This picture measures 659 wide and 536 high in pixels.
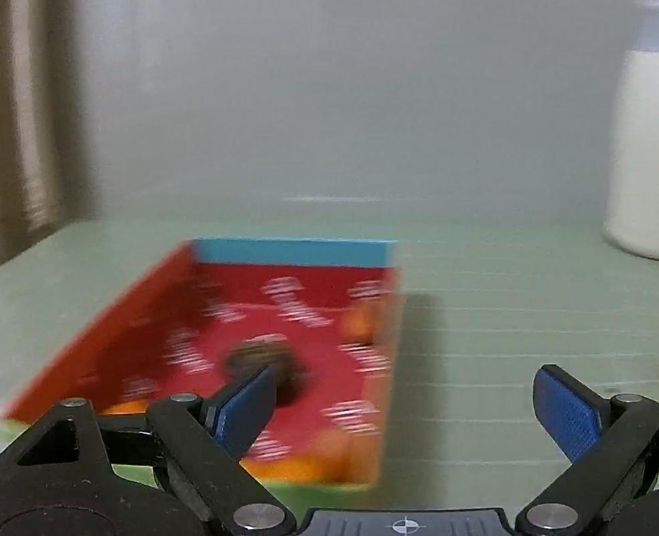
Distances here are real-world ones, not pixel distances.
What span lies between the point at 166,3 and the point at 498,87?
45.5 cm

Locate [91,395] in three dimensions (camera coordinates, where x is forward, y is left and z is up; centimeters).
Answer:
(25.5, 13.7, -7.2)

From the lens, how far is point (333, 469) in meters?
0.198

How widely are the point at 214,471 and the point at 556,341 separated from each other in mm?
311

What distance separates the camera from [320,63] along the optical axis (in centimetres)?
57.4

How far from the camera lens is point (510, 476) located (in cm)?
21.8

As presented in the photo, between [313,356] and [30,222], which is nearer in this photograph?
[313,356]

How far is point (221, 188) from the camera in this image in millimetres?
667

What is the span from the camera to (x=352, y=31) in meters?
0.550

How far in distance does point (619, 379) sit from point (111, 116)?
71.2cm

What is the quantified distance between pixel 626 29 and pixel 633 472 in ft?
1.914

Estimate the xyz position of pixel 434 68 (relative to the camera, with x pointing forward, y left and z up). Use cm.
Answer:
(54.3, -11.8, 23.4)

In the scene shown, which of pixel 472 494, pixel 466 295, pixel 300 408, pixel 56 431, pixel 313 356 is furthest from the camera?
pixel 466 295

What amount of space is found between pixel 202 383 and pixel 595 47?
0.539 m

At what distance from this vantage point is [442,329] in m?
0.360

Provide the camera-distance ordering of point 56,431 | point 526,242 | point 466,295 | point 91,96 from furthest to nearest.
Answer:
point 91,96 > point 526,242 > point 466,295 > point 56,431

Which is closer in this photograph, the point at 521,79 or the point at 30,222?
the point at 521,79

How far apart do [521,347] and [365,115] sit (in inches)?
14.35

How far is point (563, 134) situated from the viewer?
0.530m

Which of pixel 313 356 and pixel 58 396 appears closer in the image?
pixel 58 396

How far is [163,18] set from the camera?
0.599 metres

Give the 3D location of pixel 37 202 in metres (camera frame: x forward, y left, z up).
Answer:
(0.665, 0.452, 0.093)

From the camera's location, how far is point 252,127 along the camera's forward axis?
2.049 feet
